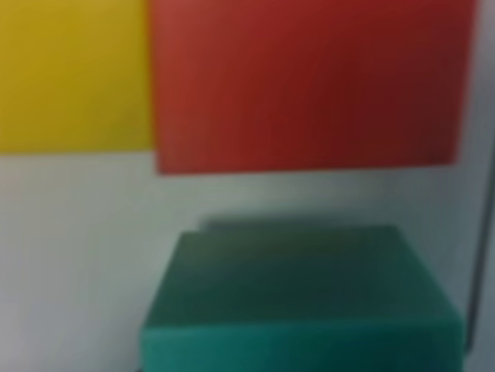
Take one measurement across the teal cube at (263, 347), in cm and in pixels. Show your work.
Real size ≈ 4.4 cm
Opposite edges: (141, 347), (462, 347)
Apparent size = 462 - 141 = 321 px
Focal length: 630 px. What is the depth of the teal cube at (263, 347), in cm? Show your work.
Distance = focal length × real size / apparent size = 630 × 4.4 / 321 = 8.6 cm
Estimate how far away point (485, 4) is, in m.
0.111
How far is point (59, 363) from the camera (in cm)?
12.6
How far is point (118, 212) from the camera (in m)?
0.116
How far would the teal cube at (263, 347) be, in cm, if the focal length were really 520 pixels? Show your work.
Distance = focal length × real size / apparent size = 520 × 4.4 / 321 = 7.1 cm
